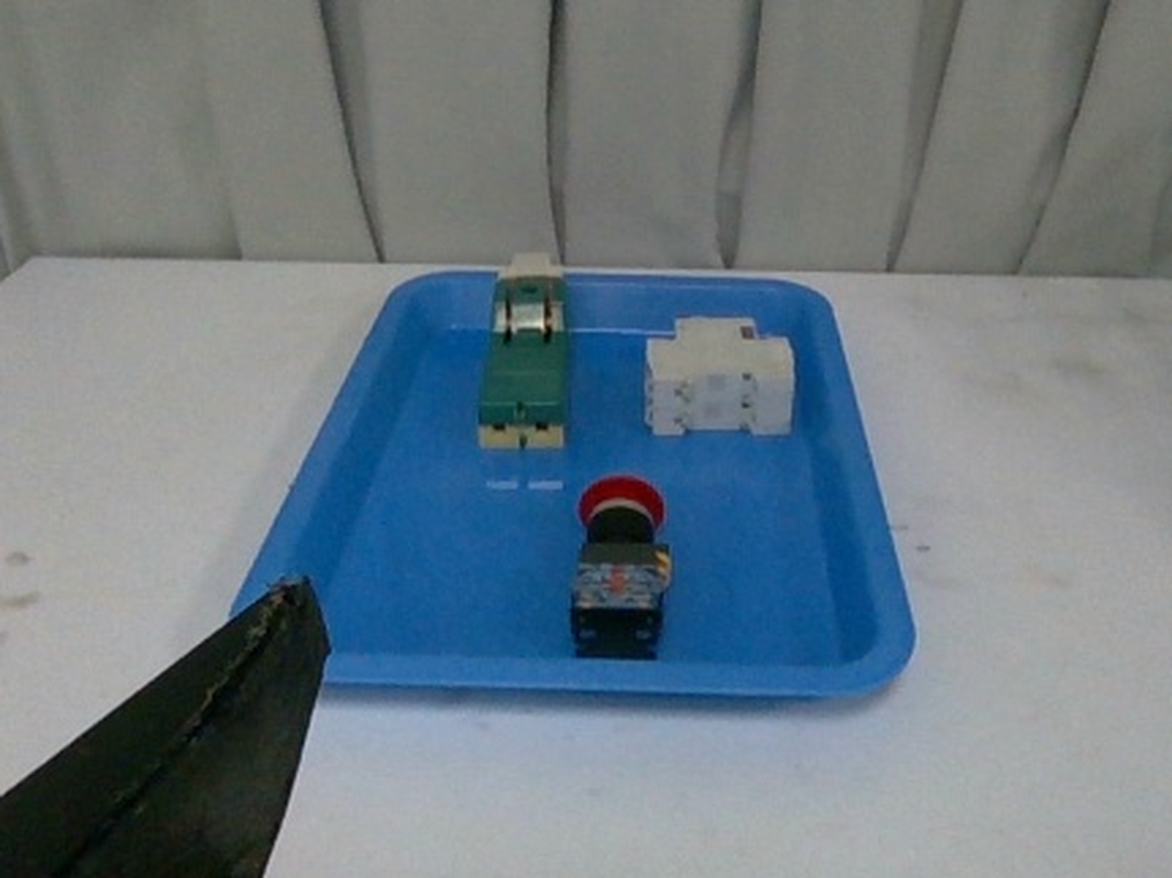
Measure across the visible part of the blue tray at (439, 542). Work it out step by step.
True span ≈ 26.2 cm
Opposite edges: (301, 475), (877, 491)
Span in pixels = sqrt((877 - 301)^2 + (491 - 475)^2) = 576 px
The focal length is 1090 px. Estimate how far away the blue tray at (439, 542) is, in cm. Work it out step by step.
Depth = focal length * true span / span in pixels = 1090 * 26.2 / 576 = 49.6 cm
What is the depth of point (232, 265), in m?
0.743
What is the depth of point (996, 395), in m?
0.623
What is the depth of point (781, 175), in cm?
69.4
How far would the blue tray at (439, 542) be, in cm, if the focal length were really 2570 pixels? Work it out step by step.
Depth = focal length * true span / span in pixels = 2570 * 26.2 / 576 = 116.9 cm
